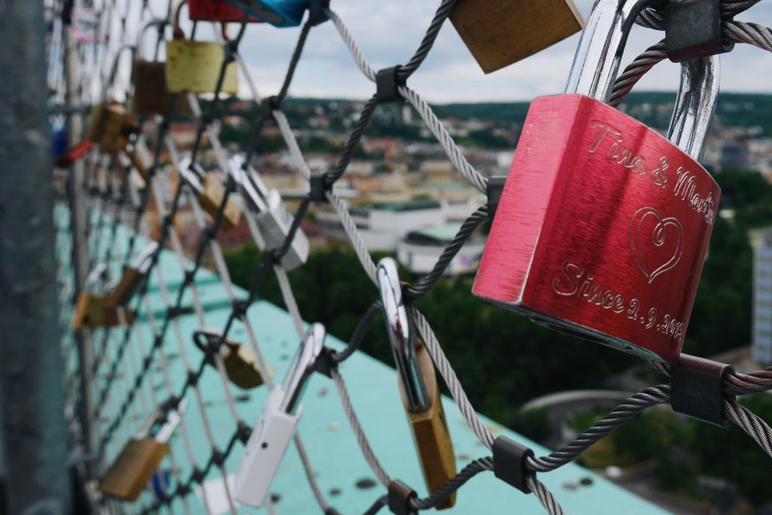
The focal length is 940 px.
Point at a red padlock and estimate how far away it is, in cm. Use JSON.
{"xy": [607, 195], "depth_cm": 17.8}
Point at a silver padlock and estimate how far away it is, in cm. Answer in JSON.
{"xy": [277, 424], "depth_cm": 30.2}
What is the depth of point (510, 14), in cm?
24.3
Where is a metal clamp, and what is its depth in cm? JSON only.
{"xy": [694, 26], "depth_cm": 18.8}
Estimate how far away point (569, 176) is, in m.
0.176
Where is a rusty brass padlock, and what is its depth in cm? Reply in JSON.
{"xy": [416, 386], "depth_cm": 25.6}
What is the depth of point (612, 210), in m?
0.178
